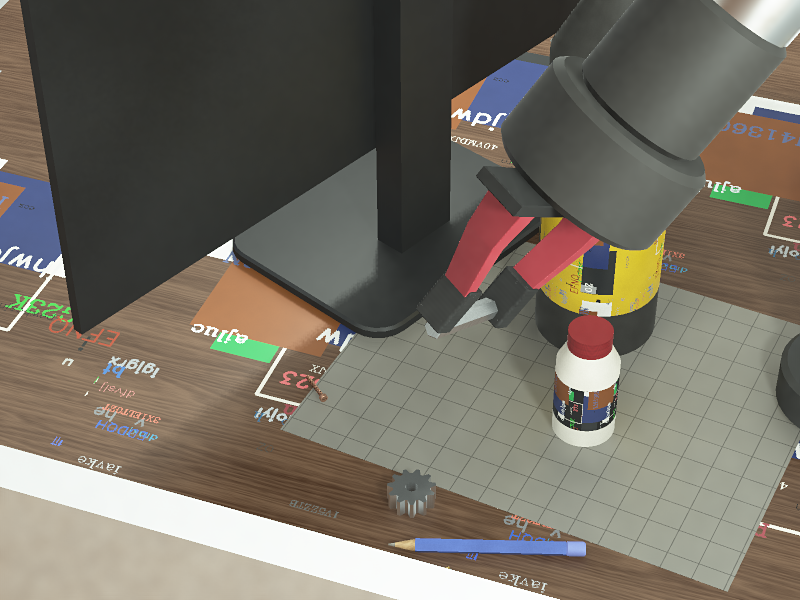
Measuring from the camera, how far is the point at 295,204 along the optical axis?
1418 mm

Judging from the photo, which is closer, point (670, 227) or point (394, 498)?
point (394, 498)

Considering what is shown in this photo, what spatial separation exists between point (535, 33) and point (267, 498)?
1.494ft

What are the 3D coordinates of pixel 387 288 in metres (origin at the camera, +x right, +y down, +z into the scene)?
(-0.009, -0.009, 1.340)

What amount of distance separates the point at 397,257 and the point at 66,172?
1.117 feet

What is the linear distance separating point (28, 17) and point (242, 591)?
45.5 centimetres

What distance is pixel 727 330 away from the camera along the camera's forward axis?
4.324ft

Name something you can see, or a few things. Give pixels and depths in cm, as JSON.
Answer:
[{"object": "gear", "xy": [411, 493], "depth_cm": 118.0}, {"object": "pencil", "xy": [493, 547], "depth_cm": 115.1}]

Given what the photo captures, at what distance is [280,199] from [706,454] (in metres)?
0.343

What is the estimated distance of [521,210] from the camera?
693mm

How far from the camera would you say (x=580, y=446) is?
1229 millimetres

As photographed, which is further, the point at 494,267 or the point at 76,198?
the point at 494,267

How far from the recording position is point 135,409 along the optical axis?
125.9 cm

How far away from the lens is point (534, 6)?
1.406 m

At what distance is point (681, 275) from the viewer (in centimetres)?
136.6

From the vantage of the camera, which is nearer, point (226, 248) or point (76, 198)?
point (76, 198)

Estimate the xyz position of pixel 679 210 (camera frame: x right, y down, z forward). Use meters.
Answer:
(0.112, -0.036, 0.725)

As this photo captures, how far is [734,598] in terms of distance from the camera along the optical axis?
1.128 meters
